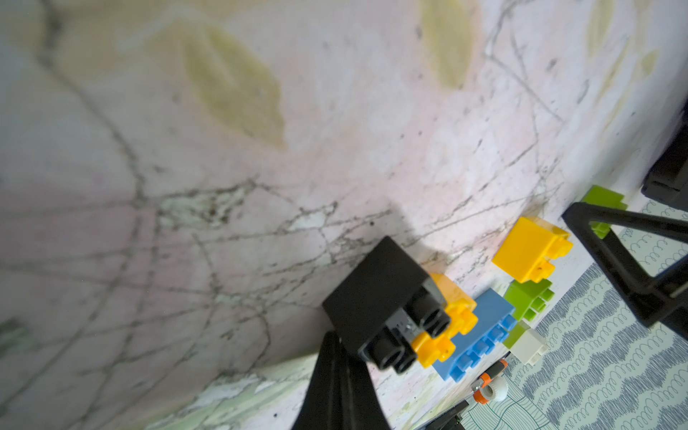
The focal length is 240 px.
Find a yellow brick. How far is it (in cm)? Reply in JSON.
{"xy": [536, 242], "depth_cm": 13.9}
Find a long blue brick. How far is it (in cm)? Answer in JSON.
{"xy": [493, 311], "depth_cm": 17.0}
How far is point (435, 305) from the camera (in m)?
0.069
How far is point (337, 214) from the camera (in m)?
0.065
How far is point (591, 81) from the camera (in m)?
0.105
